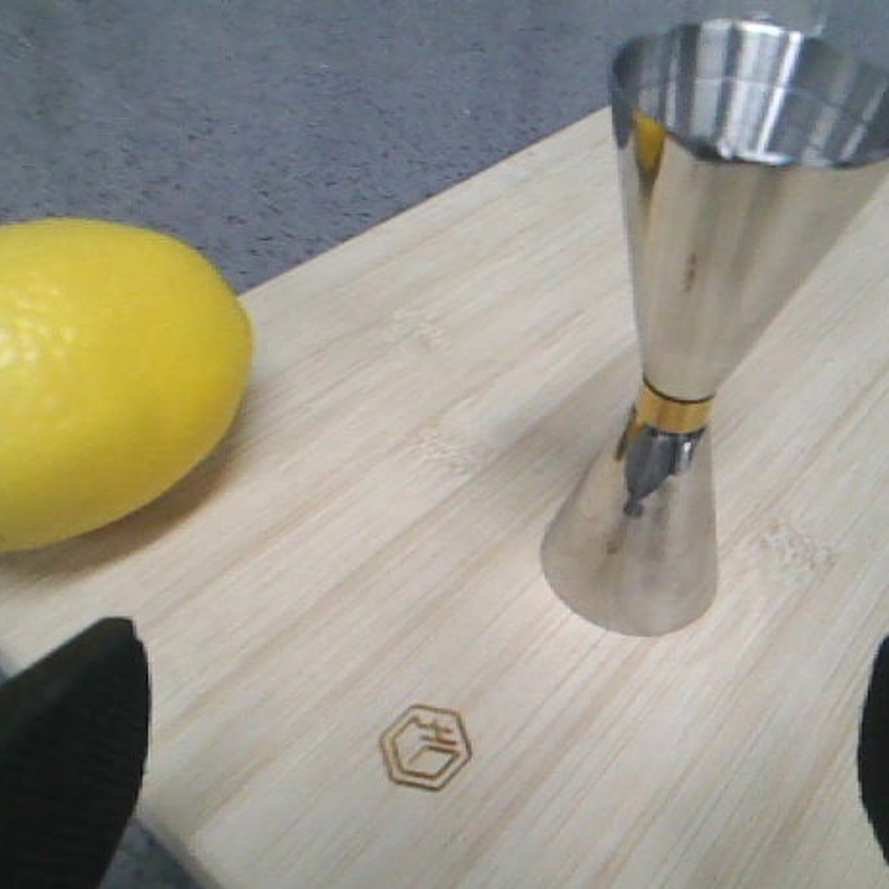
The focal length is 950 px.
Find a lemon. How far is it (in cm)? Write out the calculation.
Location: (76, 351)
Edges: (75, 220), (75, 533)
Size in the image = 533 - 220 = 313 px
Real size ≈ 6.2 cm
Depth = focal length * real size / size in the image = 950 * 6.2 / 313 = 18.8 cm
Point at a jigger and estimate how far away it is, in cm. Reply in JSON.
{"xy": [759, 133], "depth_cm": 15.9}
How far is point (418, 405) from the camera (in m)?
0.25
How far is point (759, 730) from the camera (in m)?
0.19
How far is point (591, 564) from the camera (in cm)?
20.2
